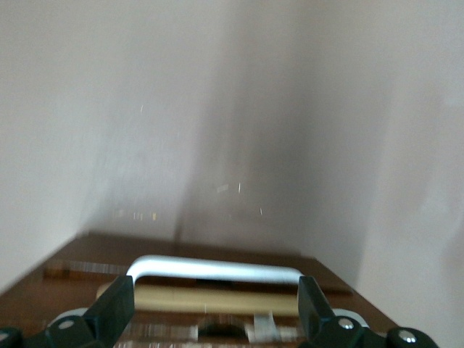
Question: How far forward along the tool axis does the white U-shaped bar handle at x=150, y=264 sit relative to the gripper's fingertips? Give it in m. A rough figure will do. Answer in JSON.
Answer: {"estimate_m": 0.07}

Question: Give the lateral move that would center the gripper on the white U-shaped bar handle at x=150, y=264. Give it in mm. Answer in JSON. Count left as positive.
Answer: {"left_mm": 61}

